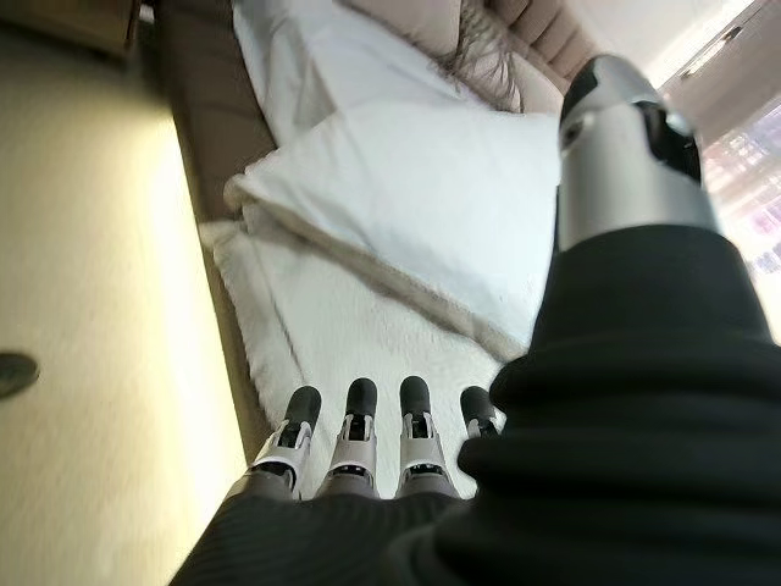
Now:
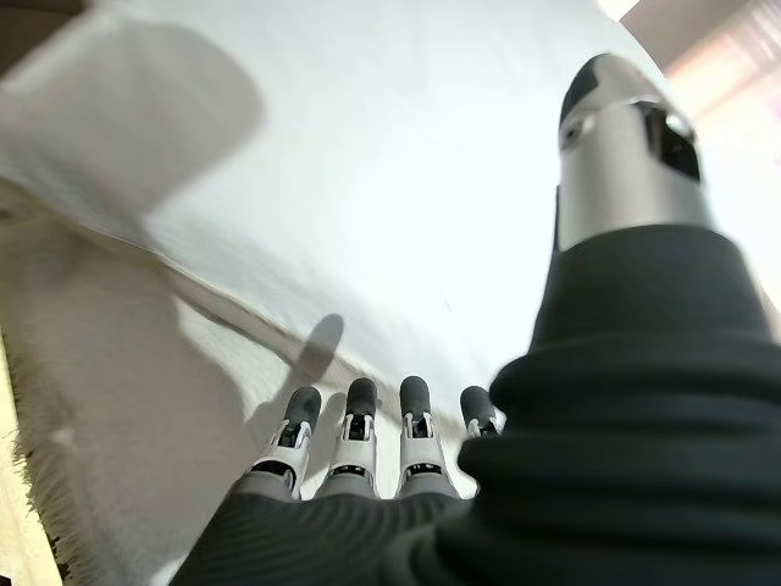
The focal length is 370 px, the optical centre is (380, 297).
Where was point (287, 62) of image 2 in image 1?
[428, 166]
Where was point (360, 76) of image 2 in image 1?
[465, 175]
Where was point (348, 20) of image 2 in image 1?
[454, 146]
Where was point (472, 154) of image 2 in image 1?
[528, 220]
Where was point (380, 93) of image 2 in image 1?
[476, 184]
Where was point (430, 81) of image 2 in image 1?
[500, 181]
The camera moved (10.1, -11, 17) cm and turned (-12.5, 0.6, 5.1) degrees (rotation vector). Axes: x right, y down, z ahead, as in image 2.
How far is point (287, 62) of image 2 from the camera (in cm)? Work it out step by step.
Match in image 1: (428, 166)
Lens distortion: small
With the camera's turn undone = (428, 166) rotated by (12.5, -0.6, -5.1) degrees = (412, 62)
Disparity in x = 412 - 287 = 125 px
Pixels from centre = 412 - 380 = 32 px
Depth = (focal length * move right - pixels from centre * move ahead) / disparity = (370 * 10.1 - 32 * 17) / 125 = (3737 - 544) / 125 = 3193 / 125 = 25.5 cm
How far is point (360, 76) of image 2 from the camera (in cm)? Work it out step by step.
Match in image 1: (465, 175)
Lens distortion: small
With the camera's turn undone = (465, 175) rotated by (12.5, -0.6, -5.1) degrees = (454, 69)
Disparity in x = 454 - 360 = 94 px
Pixels from centre = 454 - 380 = 74 px
Depth = (focal length * move right - pixels from centre * move ahead) / disparity = (370 * 10.1 - 74 * 17) / 94 = (3737 - 1258) / 94 = 2479 / 94 = 26.4 cm
